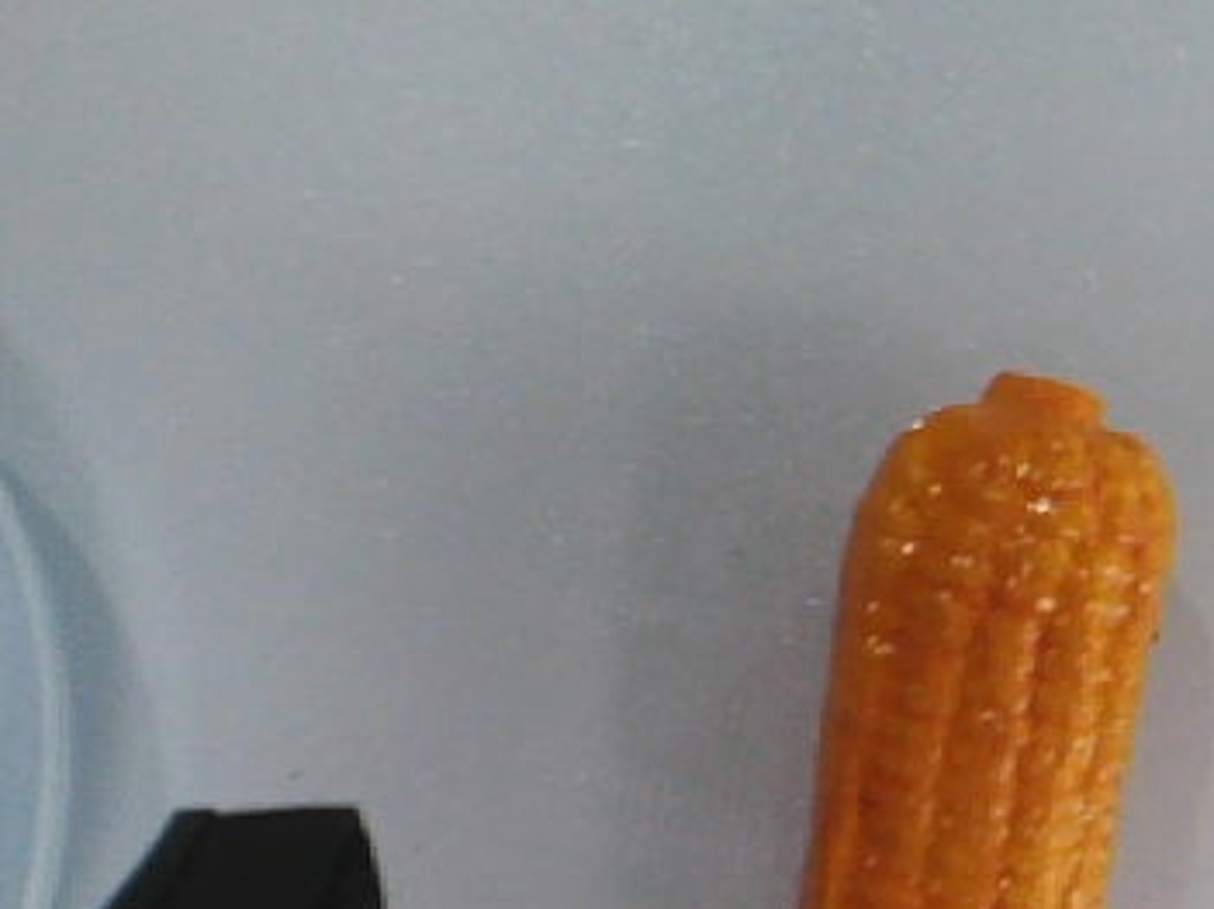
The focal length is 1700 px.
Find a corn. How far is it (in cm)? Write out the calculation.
Pixel: (1004, 568)
Edge pixels: (813, 836), (1105, 889)
Size in the image = √((1105 - 813)² + (889 - 836)²) = 297 px
Real size ≈ 4.0 cm
Distance = focal length × real size / size in the image = 1700 × 4.0 / 297 = 22.9 cm
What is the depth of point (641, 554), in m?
0.276
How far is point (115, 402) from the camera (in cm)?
29.1
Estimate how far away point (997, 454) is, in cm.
22.9
